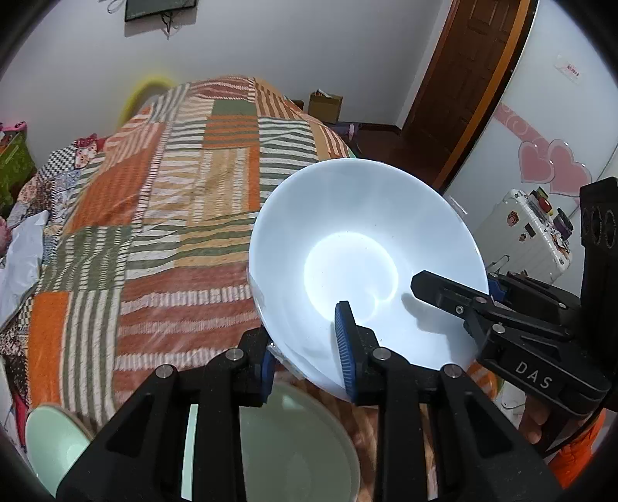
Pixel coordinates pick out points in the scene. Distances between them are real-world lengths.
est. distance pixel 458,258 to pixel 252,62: 154.7 cm
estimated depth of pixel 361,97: 164.2 cm
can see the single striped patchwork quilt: yes
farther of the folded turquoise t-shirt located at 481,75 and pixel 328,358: folded turquoise t-shirt not found
